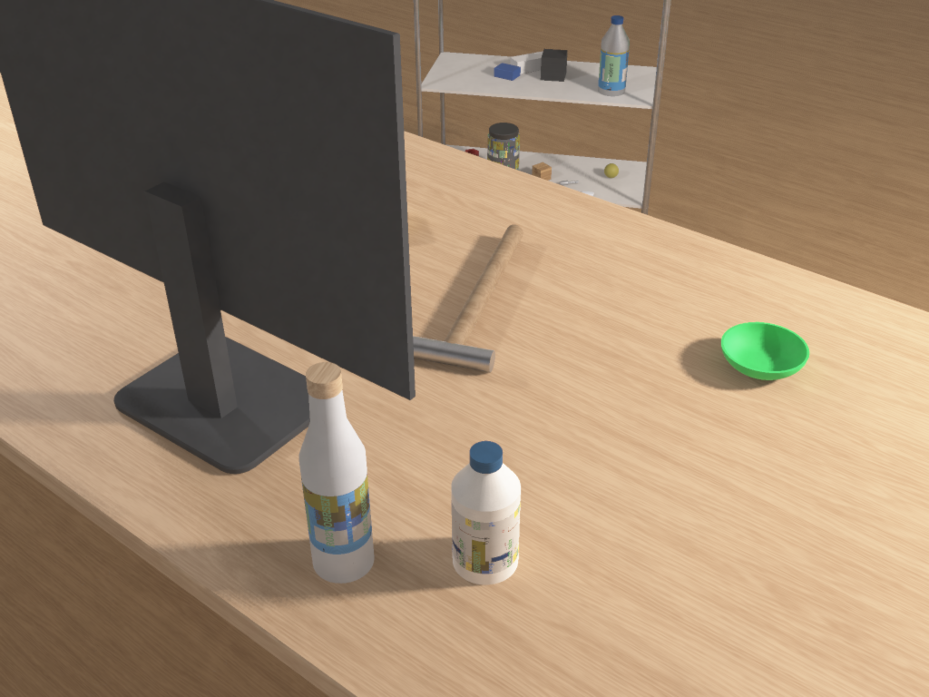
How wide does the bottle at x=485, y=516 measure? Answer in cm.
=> 6.2
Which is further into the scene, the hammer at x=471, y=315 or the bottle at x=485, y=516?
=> hammer
